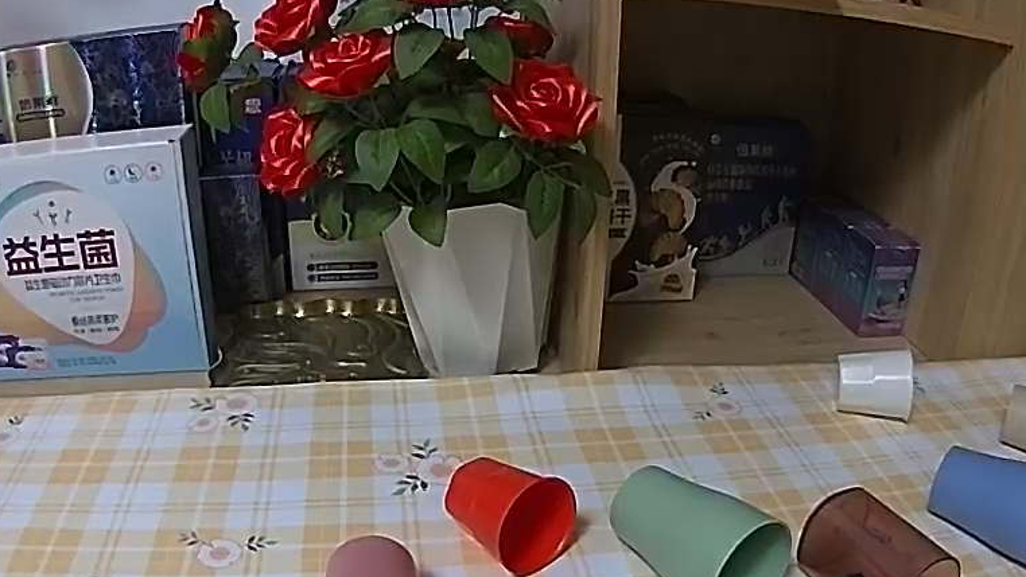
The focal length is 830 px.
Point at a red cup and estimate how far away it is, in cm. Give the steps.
Location: (512, 513)
Endpoints: (466, 461), (564, 553)
Size in the image = √((564 - 466)² + (553 - 461)²) = 134 px
True size ≈ 9.0 cm
Depth = focal length · true size / size in the image = 830 · 9.0 / 134 = 55.7 cm
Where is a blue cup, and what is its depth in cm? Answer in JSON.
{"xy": [1003, 506], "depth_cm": 49.7}
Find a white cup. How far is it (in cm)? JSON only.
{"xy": [875, 385], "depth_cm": 66.9}
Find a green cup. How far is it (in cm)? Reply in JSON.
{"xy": [696, 530], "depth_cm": 46.9}
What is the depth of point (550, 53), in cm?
75.2
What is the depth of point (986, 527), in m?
0.510
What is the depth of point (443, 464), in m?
0.632
